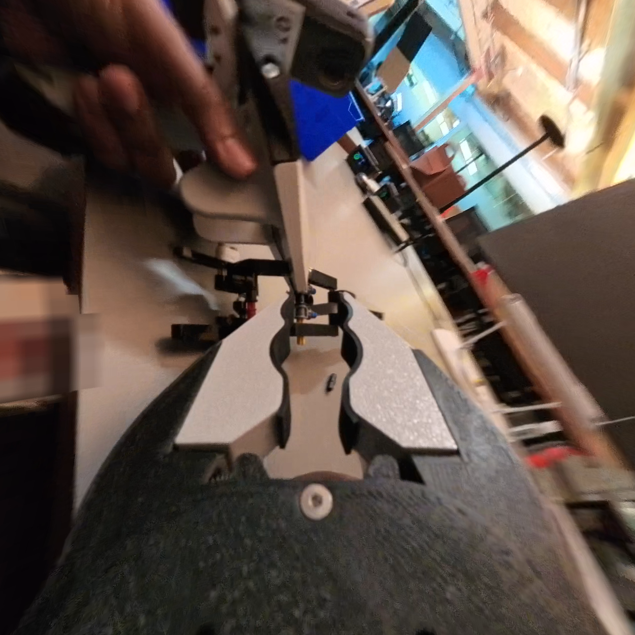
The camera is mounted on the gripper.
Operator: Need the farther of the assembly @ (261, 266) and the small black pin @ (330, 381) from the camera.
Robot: small black pin
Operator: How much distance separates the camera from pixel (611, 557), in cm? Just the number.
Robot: 332.9
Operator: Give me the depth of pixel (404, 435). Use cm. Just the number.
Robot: 6.6
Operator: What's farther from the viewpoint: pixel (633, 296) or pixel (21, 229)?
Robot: pixel (633, 296)
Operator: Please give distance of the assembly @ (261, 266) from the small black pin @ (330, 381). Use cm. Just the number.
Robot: 10.8
